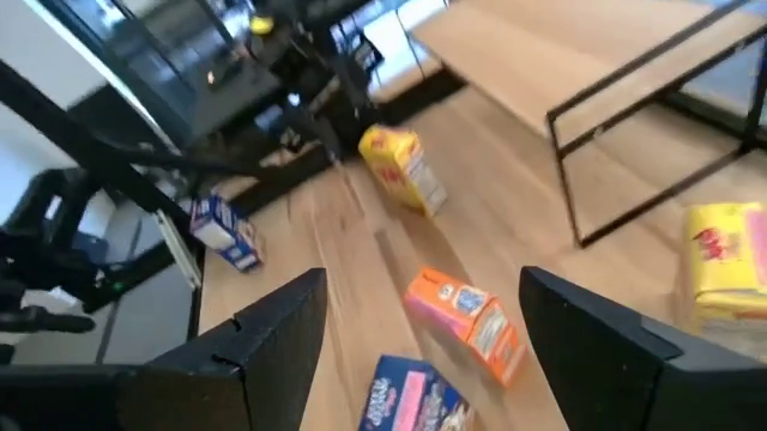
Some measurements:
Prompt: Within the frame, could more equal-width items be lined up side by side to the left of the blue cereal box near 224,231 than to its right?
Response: No

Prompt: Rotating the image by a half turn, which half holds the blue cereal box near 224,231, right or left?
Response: Right

